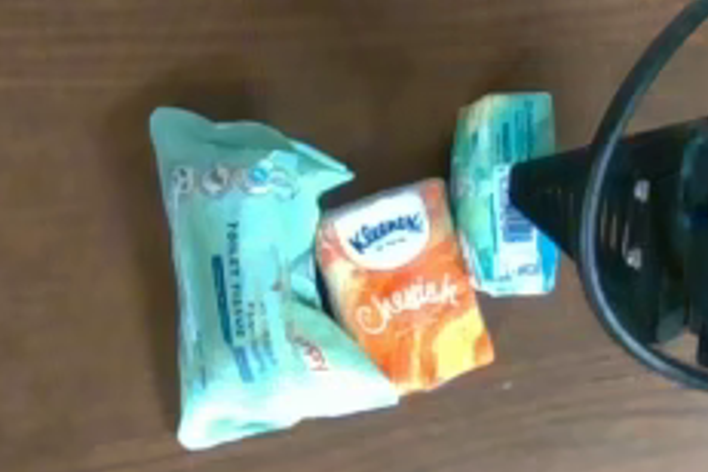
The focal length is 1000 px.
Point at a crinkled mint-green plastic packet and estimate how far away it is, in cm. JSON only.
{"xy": [277, 372], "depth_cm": 35.7}
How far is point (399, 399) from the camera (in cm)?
40.9
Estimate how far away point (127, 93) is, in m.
0.384
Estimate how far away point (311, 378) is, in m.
0.362
